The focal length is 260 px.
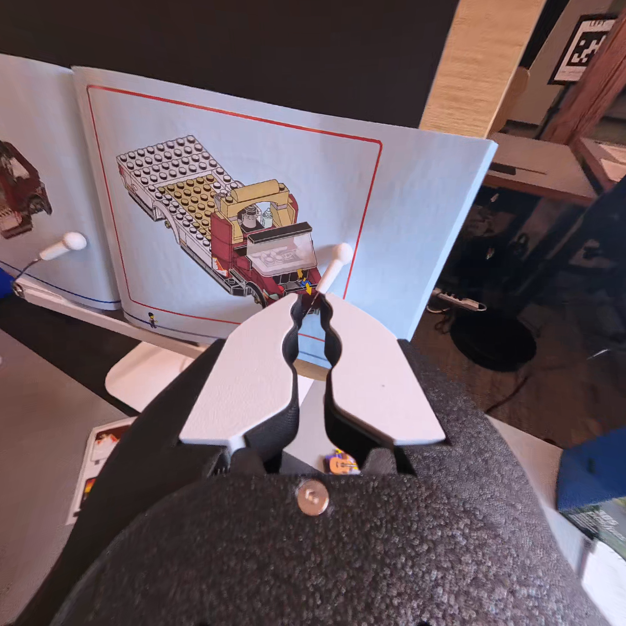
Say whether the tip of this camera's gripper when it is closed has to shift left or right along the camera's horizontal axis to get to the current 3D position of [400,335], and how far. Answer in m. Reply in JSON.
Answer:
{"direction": "right", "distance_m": 0.046}

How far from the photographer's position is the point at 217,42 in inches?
3.93

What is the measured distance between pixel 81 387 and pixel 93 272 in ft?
0.746

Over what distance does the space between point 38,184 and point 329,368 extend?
192 millimetres

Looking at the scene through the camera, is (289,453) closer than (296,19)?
No

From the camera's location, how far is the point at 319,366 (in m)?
0.161

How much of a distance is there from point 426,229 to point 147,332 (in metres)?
0.174

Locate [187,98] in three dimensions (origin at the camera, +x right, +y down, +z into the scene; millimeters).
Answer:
(-50, -85, 104)

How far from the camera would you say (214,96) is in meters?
0.103

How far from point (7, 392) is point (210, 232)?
362mm

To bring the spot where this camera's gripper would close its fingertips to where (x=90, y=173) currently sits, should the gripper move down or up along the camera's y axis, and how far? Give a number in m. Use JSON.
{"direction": "up", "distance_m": 0.065}

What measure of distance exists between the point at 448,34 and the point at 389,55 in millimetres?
18

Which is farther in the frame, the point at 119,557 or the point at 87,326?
the point at 87,326

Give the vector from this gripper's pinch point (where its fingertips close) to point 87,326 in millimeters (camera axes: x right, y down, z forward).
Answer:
(-313, 27, 221)

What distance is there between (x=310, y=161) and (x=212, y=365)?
8.7 cm

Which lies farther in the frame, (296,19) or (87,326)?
(87,326)

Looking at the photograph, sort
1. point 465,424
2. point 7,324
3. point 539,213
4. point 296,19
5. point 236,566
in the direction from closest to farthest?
point 236,566 → point 465,424 → point 296,19 → point 7,324 → point 539,213

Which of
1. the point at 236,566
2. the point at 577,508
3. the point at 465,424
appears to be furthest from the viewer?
the point at 577,508

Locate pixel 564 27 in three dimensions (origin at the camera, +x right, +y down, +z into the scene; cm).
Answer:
(180.5, -204.6, 188.5)

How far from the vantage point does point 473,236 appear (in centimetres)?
153.6

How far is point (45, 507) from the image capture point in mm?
233

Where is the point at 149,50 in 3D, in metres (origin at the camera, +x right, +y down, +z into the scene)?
(-0.067, -0.107, 0.107)

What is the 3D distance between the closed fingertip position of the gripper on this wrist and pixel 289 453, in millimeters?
207

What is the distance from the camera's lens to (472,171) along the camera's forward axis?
0.097 m

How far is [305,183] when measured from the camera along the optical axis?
0.110m

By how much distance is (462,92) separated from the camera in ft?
0.295

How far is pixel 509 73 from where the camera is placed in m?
0.086
